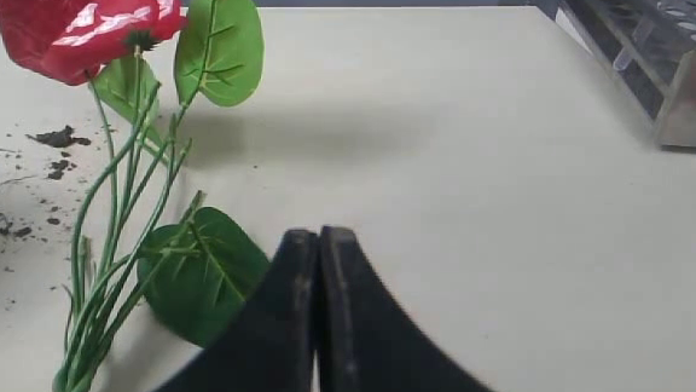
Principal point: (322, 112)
With the camera at the origin and axes x forward, y right, z down, what are the coordinates of the red bloom in mm? -> (450, -193, -64)
where's the soil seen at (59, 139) relative to the fingertips? xyz in mm, axes x forward, y right, z down -> (354, -207, -10)
